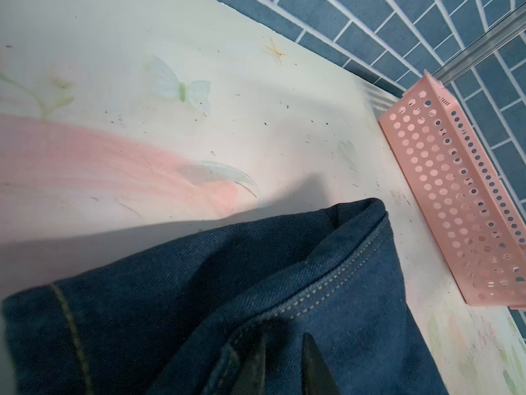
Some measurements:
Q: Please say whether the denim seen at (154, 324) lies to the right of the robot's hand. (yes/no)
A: no
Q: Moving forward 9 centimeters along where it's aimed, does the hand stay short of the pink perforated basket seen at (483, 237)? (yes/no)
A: yes
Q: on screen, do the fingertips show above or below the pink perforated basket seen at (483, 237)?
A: below
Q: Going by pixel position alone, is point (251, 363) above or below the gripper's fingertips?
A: below
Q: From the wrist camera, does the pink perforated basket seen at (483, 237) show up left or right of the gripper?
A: right
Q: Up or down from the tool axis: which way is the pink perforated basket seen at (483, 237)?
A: down
